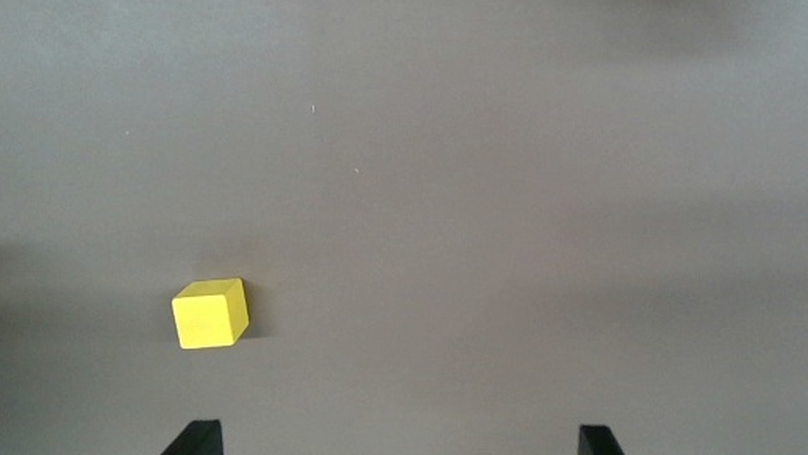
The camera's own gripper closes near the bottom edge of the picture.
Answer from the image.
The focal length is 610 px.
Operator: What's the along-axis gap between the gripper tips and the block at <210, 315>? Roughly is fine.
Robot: 37 centimeters.
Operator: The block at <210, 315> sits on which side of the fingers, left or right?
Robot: Left.
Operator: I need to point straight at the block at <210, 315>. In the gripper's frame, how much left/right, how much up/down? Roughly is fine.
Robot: Left: 20 centimeters, then down: 7 centimeters.
